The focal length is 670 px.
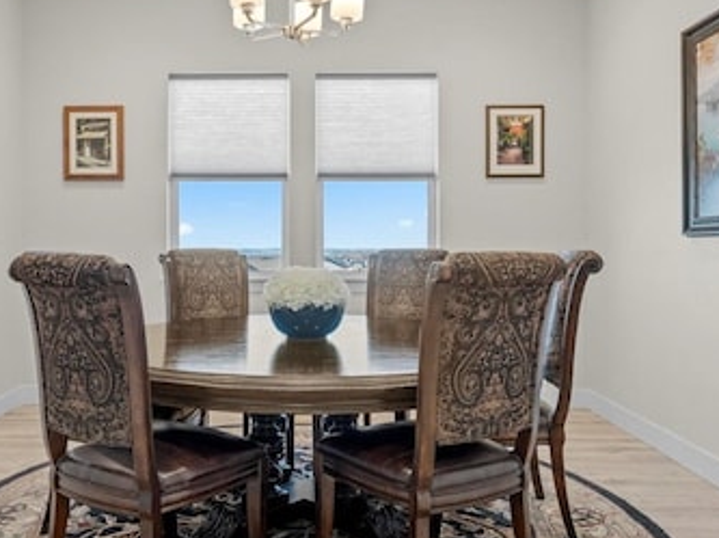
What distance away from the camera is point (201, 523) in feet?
8.07

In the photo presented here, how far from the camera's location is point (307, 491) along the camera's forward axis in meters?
2.69

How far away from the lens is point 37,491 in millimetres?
2855

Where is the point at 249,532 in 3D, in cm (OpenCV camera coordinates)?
(-36, 85, 217)

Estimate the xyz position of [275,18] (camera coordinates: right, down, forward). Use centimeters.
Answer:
(-57, -168, 442)

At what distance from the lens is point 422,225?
4.63 meters

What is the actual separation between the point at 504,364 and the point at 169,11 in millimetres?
3610

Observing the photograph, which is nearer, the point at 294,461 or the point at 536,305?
the point at 536,305

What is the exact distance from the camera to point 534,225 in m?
4.65

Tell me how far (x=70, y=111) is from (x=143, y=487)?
11.2ft

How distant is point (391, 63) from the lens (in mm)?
4510

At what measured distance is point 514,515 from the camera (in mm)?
2015

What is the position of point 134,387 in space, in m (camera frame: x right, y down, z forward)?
(-0.57, 0.30, 1.66)

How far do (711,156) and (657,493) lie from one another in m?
1.52

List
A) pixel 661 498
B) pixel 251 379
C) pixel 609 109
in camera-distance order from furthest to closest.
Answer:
pixel 609 109 → pixel 661 498 → pixel 251 379

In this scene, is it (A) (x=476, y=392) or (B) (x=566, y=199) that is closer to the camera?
(A) (x=476, y=392)

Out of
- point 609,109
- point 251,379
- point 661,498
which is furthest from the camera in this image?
point 609,109

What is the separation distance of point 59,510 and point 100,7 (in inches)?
141

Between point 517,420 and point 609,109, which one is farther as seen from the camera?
point 609,109

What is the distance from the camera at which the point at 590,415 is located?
4.44 m

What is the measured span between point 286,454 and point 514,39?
10.3 ft

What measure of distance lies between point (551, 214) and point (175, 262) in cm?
263

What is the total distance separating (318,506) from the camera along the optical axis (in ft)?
6.93
